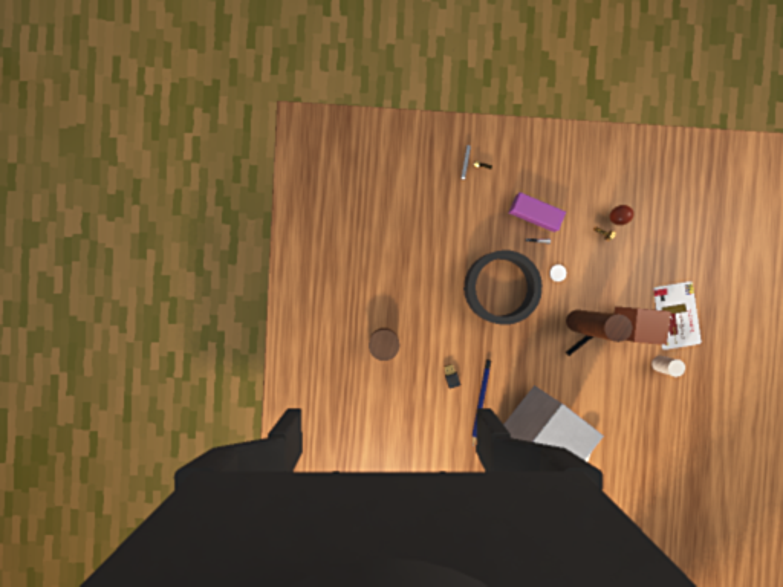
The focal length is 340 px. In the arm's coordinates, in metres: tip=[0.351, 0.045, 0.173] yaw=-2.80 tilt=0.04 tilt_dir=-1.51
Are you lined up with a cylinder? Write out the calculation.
Cylinder: at (384, 344)
Going straight down, the gripper lands at: (387, 342)
Offset right in the picture ≈ -0.003 m
Offset up in the picture ≈ -0.002 m
Picture right, in the arm's axes = (cos(yaw), sin(yaw)) = (cos(-2.80), sin(-2.80)) = (-0.942, -0.335)
Picture up, in the arm's axes = (-sin(yaw), cos(yaw)) = (0.335, -0.942)
Move = offset right × picture right + offset up × picture up = -0.003 × (-0.942, -0.335) + (-0.002) × (0.335, -0.942) = (0.002, 0.003) m
New position = tip + move = (0.351, 0.045) + (0.002, 0.003) = (0.353, 0.048) m
Length of the move = √(0.002² + 0.003²) = 0.004 m
Lined up (within 0.02 m)? 0.004 < 0.02, so yes
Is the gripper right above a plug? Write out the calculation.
Plug: at (451, 376)
Going straight down, the gripper lands at: (387, 342)
Offset right in the picture ≈ 0.086 m
Offset up in the picture ≈ -0.048 m
Picture right, in the arm's axes = (cos(yaw), sin(yaw)) = (cos(-2.80), sin(-2.80)) = (-0.942, -0.335)
Picture up, in the arm's axes = (-sin(yaw), cos(yaw)) = (0.335, -0.942)
Move = offset right × picture right + offset up × picture up = 0.086 × (-0.942, -0.335) + (-0.048) × (0.335, -0.942) = (-0.097, 0.016) m
New position = tip + move = (0.351, 0.045) + (-0.097, 0.016) = (0.254, 0.061) m
Length of the move = √((-0.097)² + 0.016²) = 0.098 m
Lined up (within 0.02 m)? 0.098 ≥ 0.02, so no
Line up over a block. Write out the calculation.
Block: at (551, 424)
Going straight down, the gripper lands at: (387, 342)
Offset right in the picture ≈ 0.188 m
Offset up in the picture ≈ -0.085 m
Picture right, in the arm's axes = (cos(yaw), sin(yaw)) = (cos(-2.80), sin(-2.80)) = (-0.942, -0.335)
Picture up, in the arm's axes = (-sin(yaw), cos(yaw)) = (0.335, -0.942)
Move = offset right × picture right + offset up × picture up = 0.188 × (-0.942, -0.335) + (-0.085) × (0.335, -0.942) = (-0.206, 0.017) m
New position = tip + move = (0.351, 0.045) + (-0.206, 0.017) = (0.145, 0.062) m
Length of the move = √((-0.206)² + 0.017²) = 0.207 m
Lined up to begin with (within 0.02 m)? 0.207 ≥ 0.02, so no
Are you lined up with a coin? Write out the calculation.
Coin: at (557, 272)
Going straight down, the gripper lands at: (387, 342)
Offset right in the picture ≈ 0.229 m
Offset up in the picture ≈ 0.092 m
Picture right, in the arm's axes = (cos(yaw), sin(yaw)) = (cos(-2.80), sin(-2.80)) = (-0.942, -0.335)
Picture up, in the arm's axes = (-sin(yaw), cos(yaw)) = (0.335, -0.942)
Move = offset right × picture right + offset up × picture up = 0.229 × (-0.942, -0.335) + 0.092 × (0.335, -0.942) = (-0.185, -0.163) m
New position = tip + move = (0.351, 0.045) + (-0.185, -0.163) = (0.166, -0.118) m
Length of the move = √((-0.185)² + (-0.163)²) = 0.247 m
Lined up (within 0.02 m)? 0.247 ≥ 0.02, so no
